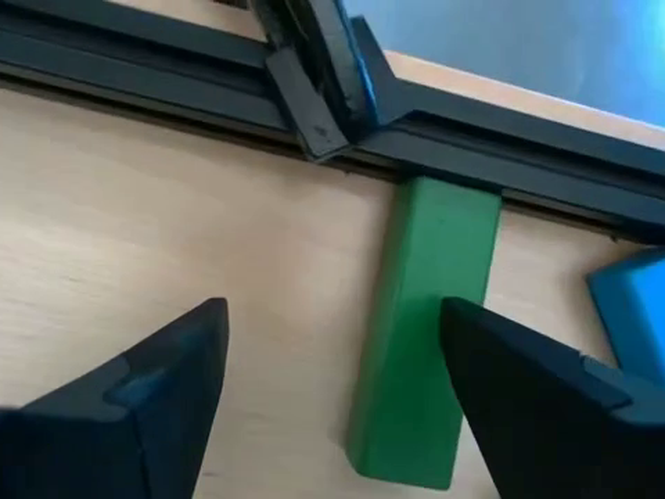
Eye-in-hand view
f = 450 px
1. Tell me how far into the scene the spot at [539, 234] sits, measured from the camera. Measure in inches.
~5.3 inches
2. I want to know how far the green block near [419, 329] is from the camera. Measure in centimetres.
~11.3 centimetres
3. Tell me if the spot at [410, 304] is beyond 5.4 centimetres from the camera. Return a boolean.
True
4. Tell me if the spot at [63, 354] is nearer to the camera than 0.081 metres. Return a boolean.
False
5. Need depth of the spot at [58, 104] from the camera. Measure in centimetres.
~11.0 centimetres
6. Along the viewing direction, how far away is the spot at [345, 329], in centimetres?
~12.2 centimetres
